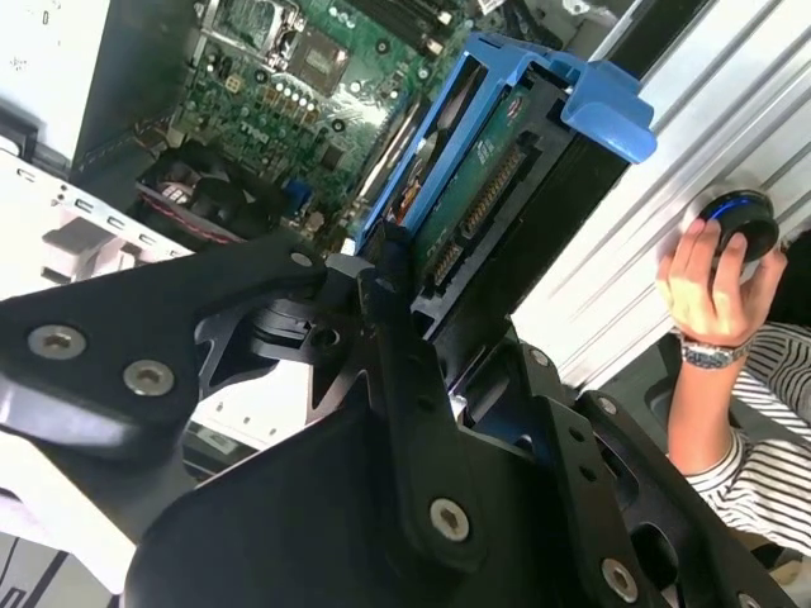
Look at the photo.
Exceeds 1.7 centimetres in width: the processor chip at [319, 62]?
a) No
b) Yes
b
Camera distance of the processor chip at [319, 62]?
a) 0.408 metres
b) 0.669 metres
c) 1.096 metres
a
